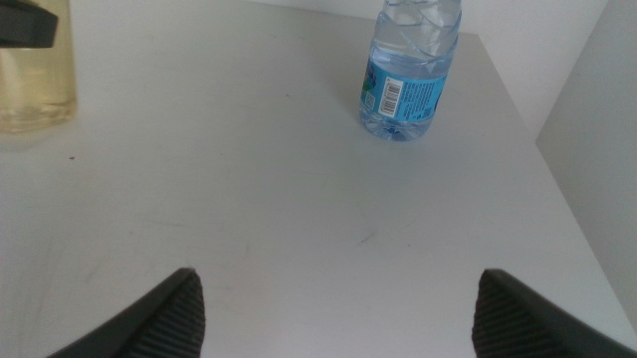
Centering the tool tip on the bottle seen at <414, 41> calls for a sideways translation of 6.4 centimeters right.
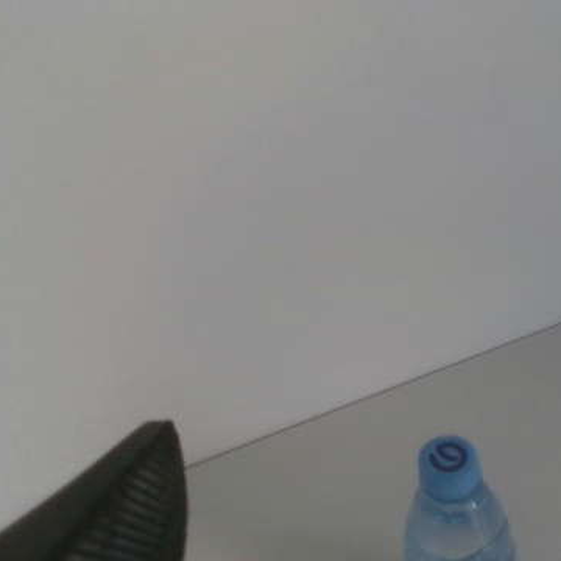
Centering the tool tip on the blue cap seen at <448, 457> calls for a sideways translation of 2.9 centimeters right.
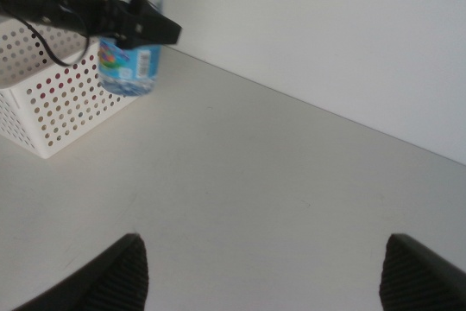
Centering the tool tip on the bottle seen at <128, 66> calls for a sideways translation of 13.0 centimeters left.
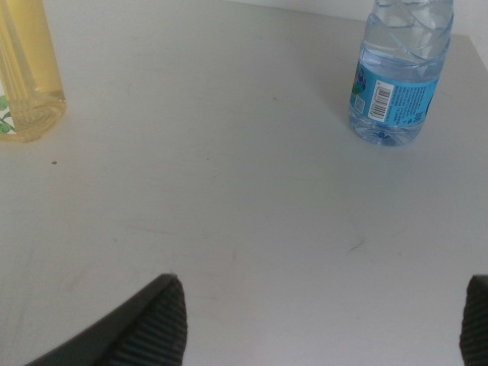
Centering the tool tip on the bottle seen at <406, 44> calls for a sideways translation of 6.7 centimeters right.
